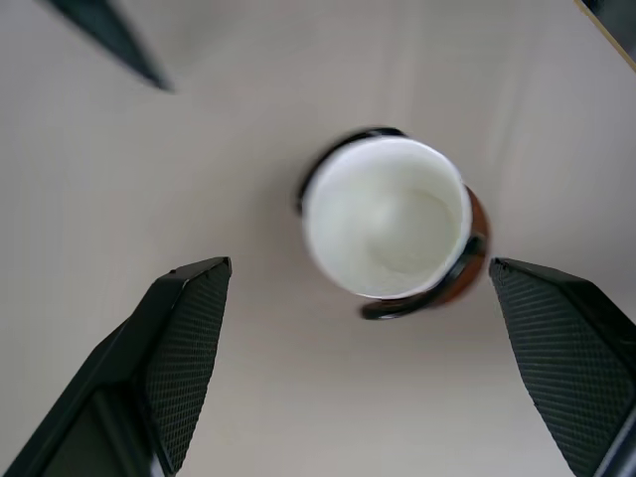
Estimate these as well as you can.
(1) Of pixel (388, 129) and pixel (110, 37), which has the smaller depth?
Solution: pixel (110, 37)
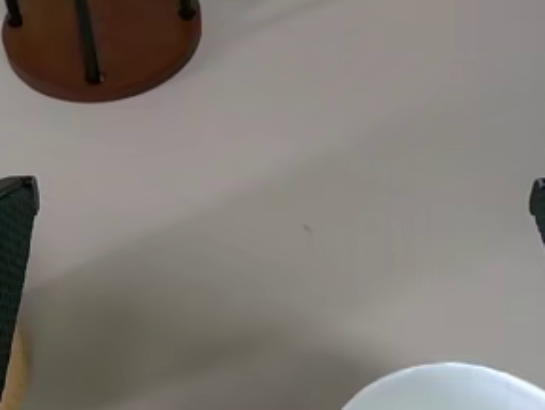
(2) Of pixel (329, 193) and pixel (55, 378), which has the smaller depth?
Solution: pixel (55, 378)
